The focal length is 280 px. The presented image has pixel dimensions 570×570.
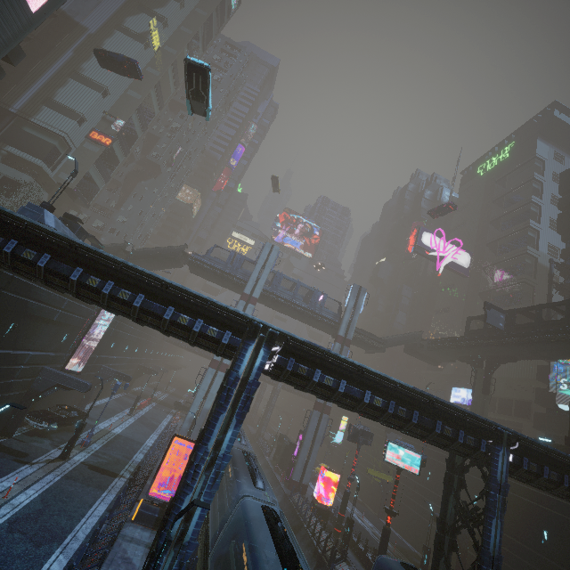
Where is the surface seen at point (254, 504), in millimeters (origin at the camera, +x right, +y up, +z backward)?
(-1418, -10134, -13156)

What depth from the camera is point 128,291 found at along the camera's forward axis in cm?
1218

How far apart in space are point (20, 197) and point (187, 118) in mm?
41582

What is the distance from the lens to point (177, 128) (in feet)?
207

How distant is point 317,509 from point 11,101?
204 feet

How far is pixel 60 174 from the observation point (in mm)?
40406

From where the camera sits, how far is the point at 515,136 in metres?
69.3

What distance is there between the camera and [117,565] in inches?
517

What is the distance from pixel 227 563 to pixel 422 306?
7555 cm

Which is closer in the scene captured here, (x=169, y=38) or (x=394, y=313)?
(x=169, y=38)

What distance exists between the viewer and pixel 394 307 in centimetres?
7944

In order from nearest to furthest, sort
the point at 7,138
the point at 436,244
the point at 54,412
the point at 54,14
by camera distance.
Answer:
the point at 54,412, the point at 7,138, the point at 54,14, the point at 436,244

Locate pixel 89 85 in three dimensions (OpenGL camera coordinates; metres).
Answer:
(-28.83, 29.49, -42.03)

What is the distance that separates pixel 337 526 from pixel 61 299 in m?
29.0

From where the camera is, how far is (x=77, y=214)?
56344mm

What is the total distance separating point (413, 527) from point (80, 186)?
6214cm

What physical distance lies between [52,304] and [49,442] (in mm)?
11202

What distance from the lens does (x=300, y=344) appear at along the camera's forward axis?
47.1ft

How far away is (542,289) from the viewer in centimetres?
5006

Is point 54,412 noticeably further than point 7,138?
No

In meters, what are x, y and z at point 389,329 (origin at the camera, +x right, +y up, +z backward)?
(28.02, -12.04, -76.31)

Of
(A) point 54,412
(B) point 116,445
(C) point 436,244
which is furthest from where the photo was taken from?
(C) point 436,244

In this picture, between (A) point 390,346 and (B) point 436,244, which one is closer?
(A) point 390,346
